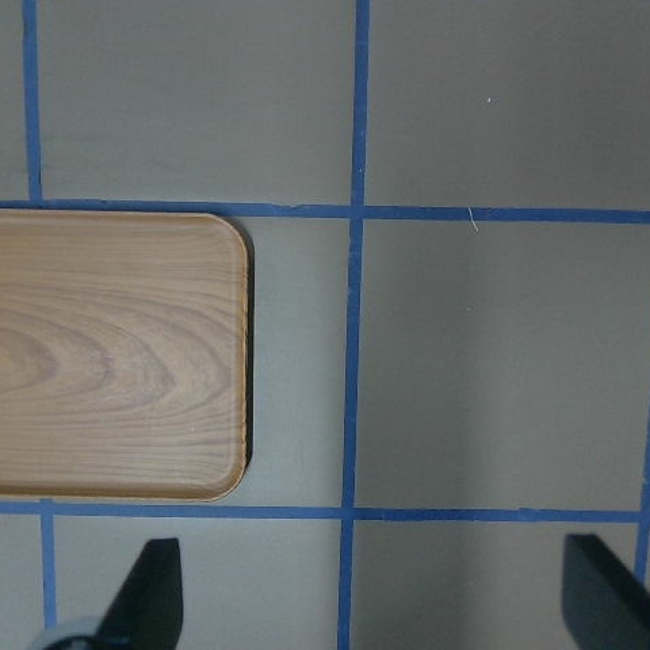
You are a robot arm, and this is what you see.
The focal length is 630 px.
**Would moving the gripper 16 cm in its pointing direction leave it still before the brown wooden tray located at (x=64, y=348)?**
yes

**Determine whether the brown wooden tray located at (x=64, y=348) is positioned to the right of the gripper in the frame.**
no

